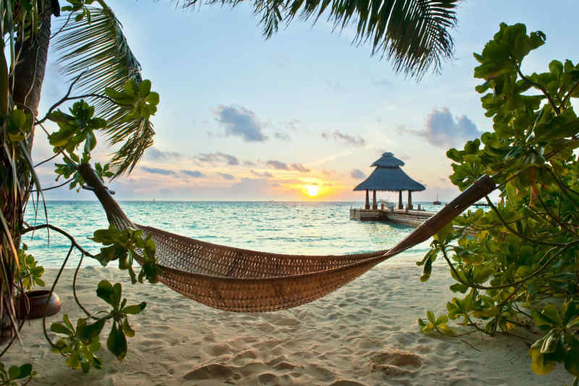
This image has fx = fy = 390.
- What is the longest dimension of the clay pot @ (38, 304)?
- 1.1 feet.
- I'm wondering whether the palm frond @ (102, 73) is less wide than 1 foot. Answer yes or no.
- No.
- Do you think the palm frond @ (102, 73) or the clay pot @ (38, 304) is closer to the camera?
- The clay pot.
